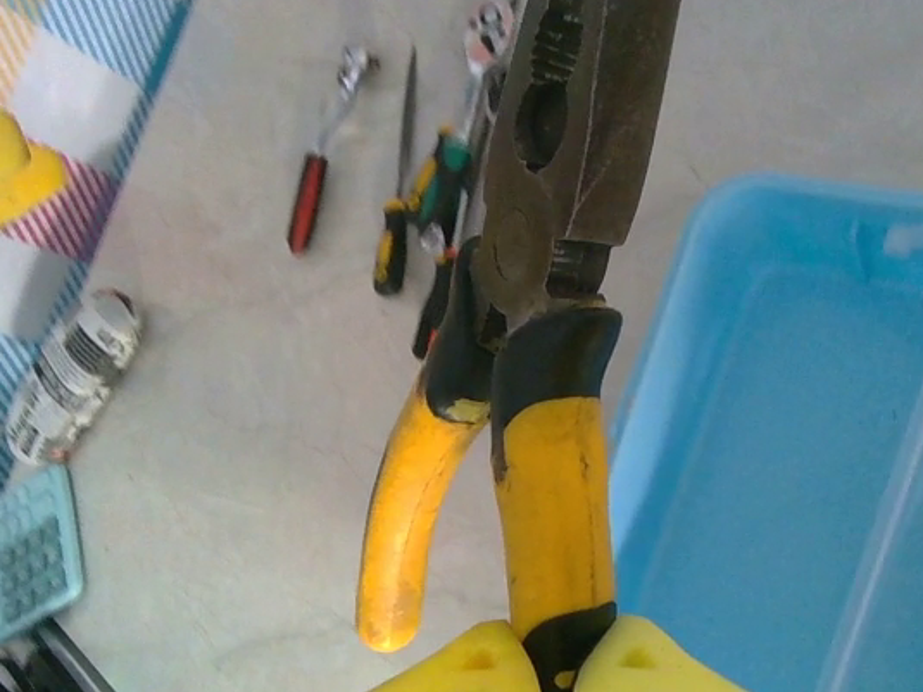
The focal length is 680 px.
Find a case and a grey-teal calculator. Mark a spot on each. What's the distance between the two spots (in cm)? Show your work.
Case: at (828, 515), depth: about 27.5 cm
Grey-teal calculator: at (35, 554), depth: about 53.1 cm
Gap in the image plane: about 52.4 cm
Depth gap = 53.1 - 27.5 = 25.6 cm
Total distance = sqrt(gap in the image plane^2 + depth gap^2) = sqrt(52.4^2 + 25.6^2) = 58.3 cm
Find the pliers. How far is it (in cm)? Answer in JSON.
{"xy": [556, 325], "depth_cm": 8.1}
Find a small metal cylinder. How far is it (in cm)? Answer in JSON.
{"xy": [75, 380], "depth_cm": 51.9}
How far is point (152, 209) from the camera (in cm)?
56.2
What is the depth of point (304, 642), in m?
0.402
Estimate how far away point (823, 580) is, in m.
0.272
